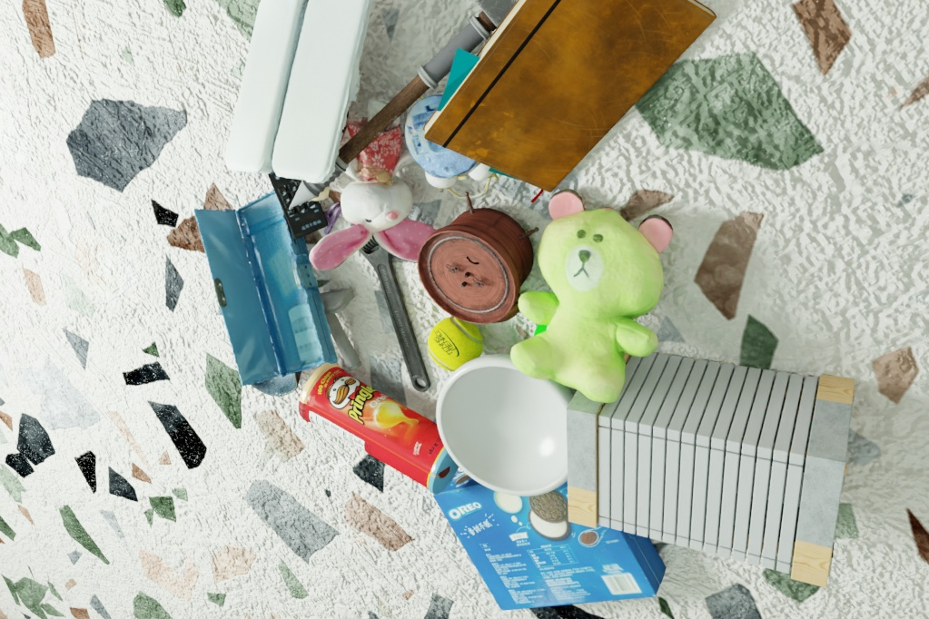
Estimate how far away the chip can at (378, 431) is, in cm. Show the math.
Edges: (302, 383), (457, 472)
Real span across the line of sight ~ 23.3 cm
Span in pixels = sqrt((457 - 302)**2 + (472 - 383)**2) = 179 px
Focal length ~ 830 px
Depth = focal length * real span / span in pixels = 830 * 23.3 / 179 = 108.0 cm
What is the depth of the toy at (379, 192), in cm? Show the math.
Edges: (400, 131), (328, 270)
Real span across the line of sight ~ 17.6 cm
Span in pixels = sqrt((400 - 328)**2 + (270 - 131)**2) = 157 px
Depth = focal length * real span / span in pixels = 830 * 17.6 / 157 = 93.0 cm
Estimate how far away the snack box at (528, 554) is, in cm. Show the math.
Edges: (434, 496), (663, 575)
Real span across the line of sight ~ 30.9 cm
Span in pixels = sqrt((663 - 434)**2 + (575 - 496)**2) = 242 px
Depth = focal length * real span / span in pixels = 830 * 30.9 / 242 = 106.0 cm
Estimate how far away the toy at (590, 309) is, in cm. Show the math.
Edges: (652, 216), (598, 403)
Real span across the line of sight ~ 19.7 cm
Span in pixels = sqrt((652 - 598)**2 + (403 - 216)**2) = 195 px
Depth = focal length * real span / span in pixels = 830 * 19.7 / 195 = 83.9 cm
